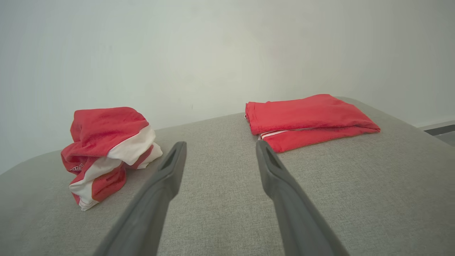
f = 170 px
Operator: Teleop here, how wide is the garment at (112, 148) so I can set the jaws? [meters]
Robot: 0.151 m
